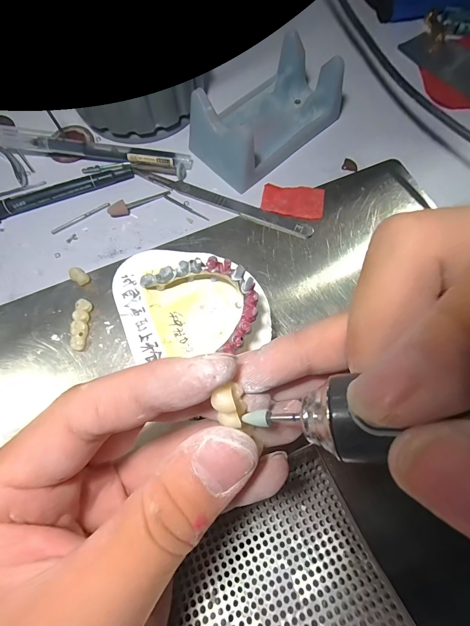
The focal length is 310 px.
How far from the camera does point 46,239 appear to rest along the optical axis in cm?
21.3

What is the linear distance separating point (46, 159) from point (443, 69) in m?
0.35

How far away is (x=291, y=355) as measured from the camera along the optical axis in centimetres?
9.3

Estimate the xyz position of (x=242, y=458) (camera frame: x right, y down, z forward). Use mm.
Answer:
(2, 39, 83)

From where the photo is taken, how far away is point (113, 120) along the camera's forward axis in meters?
0.27

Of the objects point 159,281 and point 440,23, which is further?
point 440,23

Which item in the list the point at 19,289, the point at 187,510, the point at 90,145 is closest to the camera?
the point at 187,510

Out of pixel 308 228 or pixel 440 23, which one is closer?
pixel 308 228

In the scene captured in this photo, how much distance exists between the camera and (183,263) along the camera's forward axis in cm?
14.1

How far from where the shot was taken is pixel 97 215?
0.22m

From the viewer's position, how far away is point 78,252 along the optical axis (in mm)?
211

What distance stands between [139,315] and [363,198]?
179 millimetres

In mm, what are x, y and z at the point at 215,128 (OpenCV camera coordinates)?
(-13, -122, 204)

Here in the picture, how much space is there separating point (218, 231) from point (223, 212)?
0.01 m

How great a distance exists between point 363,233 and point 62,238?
0.21 m

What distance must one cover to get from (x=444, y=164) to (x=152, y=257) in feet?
0.78

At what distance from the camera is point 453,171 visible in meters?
0.24

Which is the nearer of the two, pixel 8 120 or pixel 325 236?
pixel 325 236

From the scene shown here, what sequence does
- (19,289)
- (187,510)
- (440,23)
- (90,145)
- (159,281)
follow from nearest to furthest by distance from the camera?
(187,510), (159,281), (19,289), (90,145), (440,23)

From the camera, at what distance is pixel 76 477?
101 millimetres

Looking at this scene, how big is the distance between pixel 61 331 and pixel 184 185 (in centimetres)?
13.1

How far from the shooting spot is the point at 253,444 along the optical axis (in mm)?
86

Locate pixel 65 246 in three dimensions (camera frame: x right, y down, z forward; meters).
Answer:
(-0.117, -0.046, 0.212)
